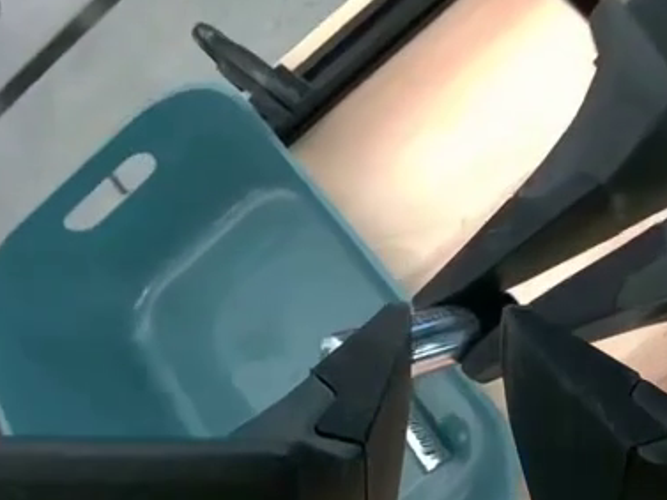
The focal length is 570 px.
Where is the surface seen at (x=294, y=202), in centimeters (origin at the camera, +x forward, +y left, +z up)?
(28.8, 1.8, 2.4)

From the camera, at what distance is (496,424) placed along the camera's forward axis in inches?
8.57

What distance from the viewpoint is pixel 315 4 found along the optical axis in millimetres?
1361

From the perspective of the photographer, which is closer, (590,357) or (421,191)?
(590,357)

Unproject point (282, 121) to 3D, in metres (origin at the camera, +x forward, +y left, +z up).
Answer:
(0.277, 0.024, 0.062)

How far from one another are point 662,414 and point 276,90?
0.789 feet

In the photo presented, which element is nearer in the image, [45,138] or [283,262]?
[283,262]

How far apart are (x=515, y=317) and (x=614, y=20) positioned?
66 millimetres

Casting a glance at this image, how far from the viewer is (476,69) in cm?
27.0

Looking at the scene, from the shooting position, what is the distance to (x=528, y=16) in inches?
10.43

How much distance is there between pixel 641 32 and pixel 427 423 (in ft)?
0.58

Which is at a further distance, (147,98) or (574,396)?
(147,98)

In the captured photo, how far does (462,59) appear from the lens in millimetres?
274

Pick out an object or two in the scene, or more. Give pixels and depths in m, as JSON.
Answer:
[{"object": "blue bin", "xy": [190, 294], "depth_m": 0.301}, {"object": "silver battery", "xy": [434, 333], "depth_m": 0.122}]

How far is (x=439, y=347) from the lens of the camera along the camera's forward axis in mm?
121

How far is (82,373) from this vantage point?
26.3cm

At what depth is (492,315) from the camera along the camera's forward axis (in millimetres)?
129

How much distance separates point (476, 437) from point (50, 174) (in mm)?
1562
